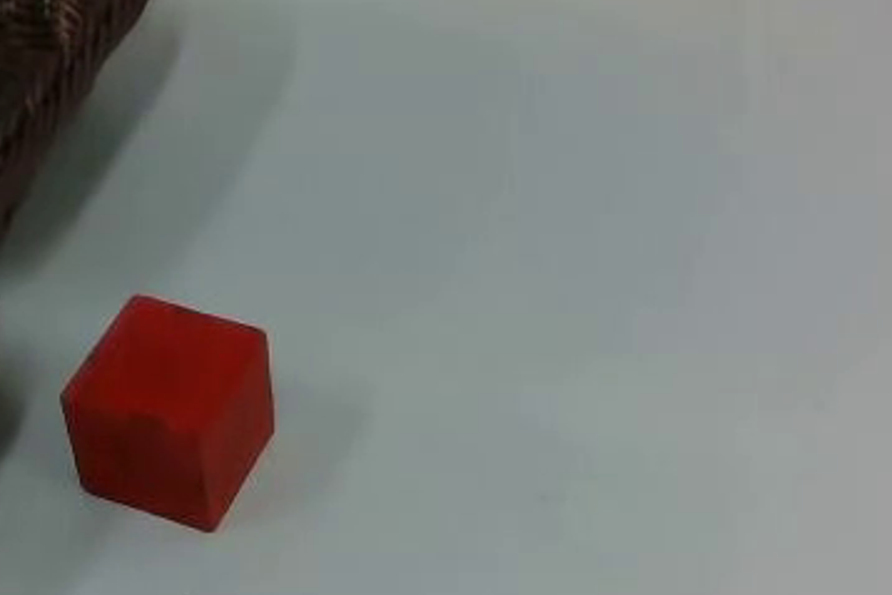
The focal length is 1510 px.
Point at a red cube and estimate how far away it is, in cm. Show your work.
Location: (170, 397)
Endpoints: (137, 506), (199, 314)
Apparent span = √((199 - 137)² + (506 - 314)²) = 202 px
True span ≈ 6.5 cm
Depth = focal length · true span / apparent span = 1510 · 6.5 / 202 = 48.6 cm
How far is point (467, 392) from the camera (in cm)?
52.4
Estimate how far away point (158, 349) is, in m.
0.48
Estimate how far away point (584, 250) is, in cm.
56.7
